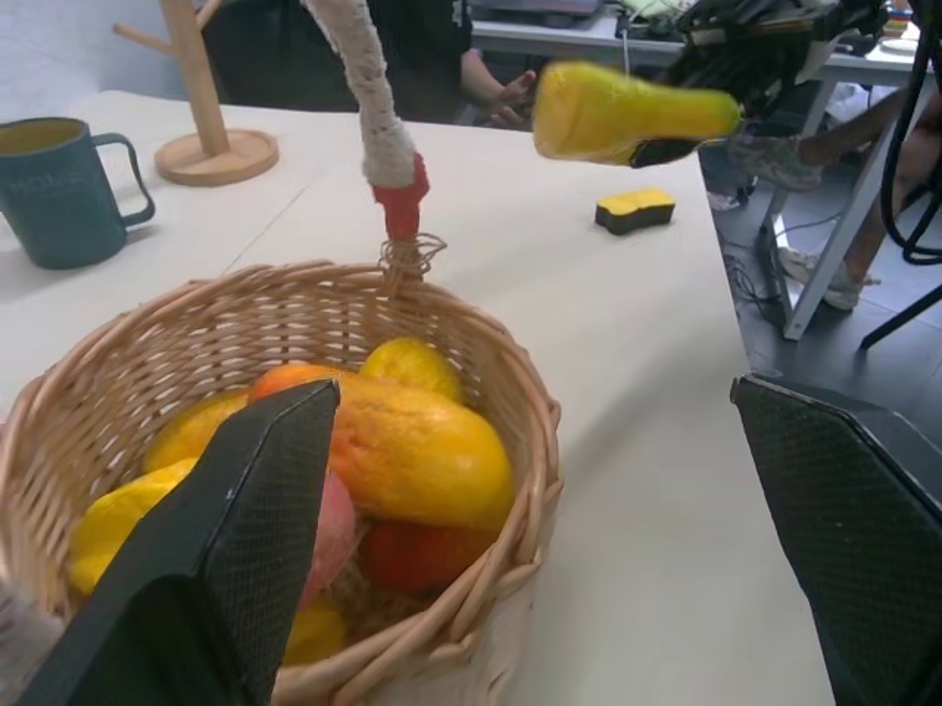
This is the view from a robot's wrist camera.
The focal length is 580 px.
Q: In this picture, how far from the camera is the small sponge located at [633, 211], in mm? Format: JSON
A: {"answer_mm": 527}
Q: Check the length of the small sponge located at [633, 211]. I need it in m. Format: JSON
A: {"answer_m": 0.076}
